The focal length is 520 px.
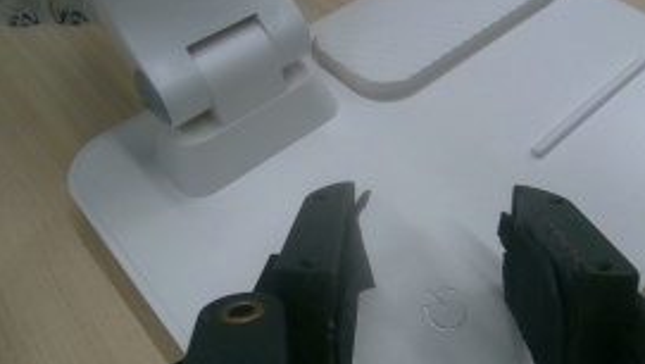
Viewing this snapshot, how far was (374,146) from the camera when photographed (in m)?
0.13

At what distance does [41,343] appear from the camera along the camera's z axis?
0.13 metres

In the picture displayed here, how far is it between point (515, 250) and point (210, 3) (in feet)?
0.27

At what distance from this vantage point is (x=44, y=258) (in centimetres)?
14.4

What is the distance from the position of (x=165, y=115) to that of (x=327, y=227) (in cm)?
5.2

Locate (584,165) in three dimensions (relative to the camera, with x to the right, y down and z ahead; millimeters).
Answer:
(66, -4, 124)

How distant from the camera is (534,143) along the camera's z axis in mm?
129

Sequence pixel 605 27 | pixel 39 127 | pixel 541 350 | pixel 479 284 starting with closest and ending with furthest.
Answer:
pixel 541 350 < pixel 479 284 < pixel 605 27 < pixel 39 127

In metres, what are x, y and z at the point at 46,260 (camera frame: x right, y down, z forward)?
(-0.071, 0.020, 0.143)

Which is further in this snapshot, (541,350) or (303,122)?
(303,122)

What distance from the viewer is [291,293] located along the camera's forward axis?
6.9cm

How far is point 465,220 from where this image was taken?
0.383 ft

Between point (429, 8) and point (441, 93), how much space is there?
36mm

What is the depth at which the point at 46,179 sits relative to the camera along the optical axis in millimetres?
162

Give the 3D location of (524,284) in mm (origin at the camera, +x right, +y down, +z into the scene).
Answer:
(33, 17, 81)

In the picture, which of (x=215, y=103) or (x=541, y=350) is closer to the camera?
(x=541, y=350)

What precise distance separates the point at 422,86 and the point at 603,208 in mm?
58

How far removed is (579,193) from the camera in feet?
0.39

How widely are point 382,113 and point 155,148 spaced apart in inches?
2.34

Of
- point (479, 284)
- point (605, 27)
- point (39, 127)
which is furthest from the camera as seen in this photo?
point (39, 127)

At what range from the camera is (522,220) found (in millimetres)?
85

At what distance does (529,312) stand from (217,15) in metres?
0.09

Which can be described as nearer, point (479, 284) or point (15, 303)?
point (479, 284)
